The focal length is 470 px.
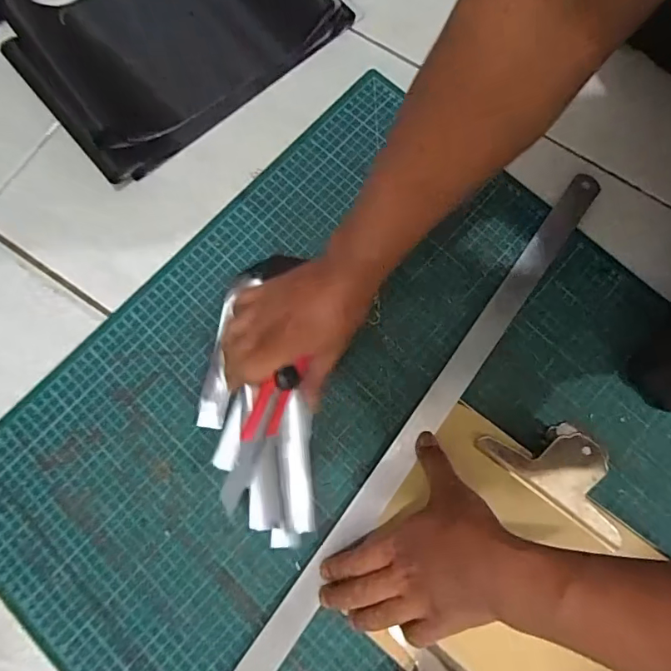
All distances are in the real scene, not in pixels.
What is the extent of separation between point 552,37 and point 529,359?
0.289m

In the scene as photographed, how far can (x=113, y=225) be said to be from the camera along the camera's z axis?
49.0 cm

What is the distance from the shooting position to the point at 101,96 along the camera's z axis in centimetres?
46.4

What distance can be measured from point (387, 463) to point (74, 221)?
1.303 feet

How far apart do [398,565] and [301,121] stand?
425 millimetres

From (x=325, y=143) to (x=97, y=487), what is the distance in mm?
394

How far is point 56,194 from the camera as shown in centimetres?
49.5

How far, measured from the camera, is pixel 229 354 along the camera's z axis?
0.410 metres

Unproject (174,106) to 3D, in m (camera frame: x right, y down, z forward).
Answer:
(-0.167, -0.241, 0.482)

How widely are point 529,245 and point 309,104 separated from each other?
0.272m

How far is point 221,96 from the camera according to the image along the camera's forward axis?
0.486 m

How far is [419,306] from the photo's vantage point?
45.1cm

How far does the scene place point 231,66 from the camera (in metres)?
0.487

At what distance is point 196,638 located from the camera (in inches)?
16.66

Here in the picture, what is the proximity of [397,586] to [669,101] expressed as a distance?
1.834 ft

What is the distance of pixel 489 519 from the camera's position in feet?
1.098

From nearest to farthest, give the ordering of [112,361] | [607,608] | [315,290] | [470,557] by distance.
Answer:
[607,608] → [470,557] → [315,290] → [112,361]

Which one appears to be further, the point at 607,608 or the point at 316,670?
the point at 316,670

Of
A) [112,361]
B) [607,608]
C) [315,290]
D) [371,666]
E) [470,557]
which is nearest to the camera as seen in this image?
[607,608]

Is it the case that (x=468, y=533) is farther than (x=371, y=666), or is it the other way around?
(x=371, y=666)

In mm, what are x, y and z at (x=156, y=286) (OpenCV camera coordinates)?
(-176, -50, 470)

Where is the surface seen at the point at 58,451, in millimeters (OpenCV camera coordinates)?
(-251, 103, 452)

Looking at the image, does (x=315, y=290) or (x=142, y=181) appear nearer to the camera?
(x=315, y=290)
